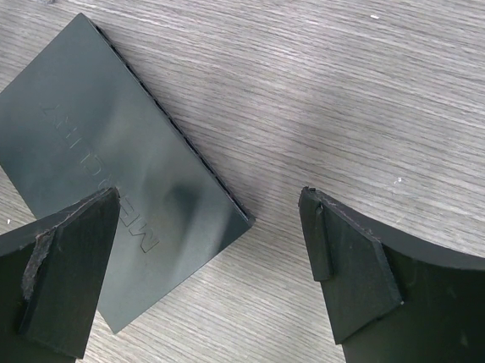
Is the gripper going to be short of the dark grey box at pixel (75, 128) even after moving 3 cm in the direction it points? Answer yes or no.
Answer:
Yes
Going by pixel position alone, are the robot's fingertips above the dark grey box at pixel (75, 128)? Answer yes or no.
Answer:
No
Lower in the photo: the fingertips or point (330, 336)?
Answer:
Point (330, 336)
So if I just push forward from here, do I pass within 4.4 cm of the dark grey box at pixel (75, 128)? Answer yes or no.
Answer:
No
